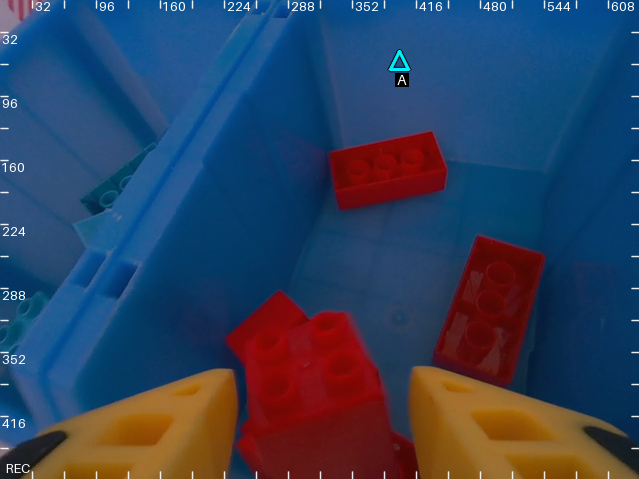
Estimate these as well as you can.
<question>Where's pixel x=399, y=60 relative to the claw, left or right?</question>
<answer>Right</answer>
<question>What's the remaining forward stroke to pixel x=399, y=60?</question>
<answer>15 cm</answer>
